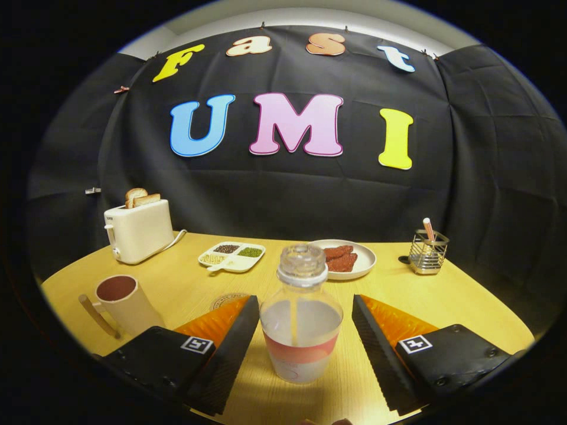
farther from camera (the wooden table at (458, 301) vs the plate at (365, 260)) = plate
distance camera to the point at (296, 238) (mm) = 749
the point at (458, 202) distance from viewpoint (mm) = 650
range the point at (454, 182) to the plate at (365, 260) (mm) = 740
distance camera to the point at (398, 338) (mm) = 66
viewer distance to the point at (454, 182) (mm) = 669
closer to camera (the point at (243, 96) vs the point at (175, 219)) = point at (243, 96)
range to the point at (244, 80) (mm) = 651
